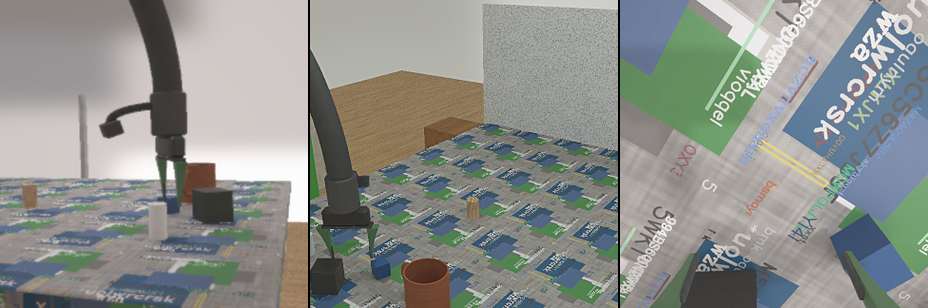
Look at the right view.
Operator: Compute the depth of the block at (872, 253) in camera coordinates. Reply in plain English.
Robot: Estimated at 14.7 cm.
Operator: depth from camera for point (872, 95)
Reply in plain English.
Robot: Its depth is about 14.9 cm.
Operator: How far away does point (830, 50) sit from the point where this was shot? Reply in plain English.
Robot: Depth: 14.0 cm.
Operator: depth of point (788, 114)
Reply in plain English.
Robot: About 14.9 cm from the camera.
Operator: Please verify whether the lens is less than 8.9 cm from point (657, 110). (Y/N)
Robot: N
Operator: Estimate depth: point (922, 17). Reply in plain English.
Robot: Somewhere near 13.8 cm.
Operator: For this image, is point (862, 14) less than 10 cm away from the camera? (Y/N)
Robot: N
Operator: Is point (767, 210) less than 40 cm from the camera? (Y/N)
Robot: Y
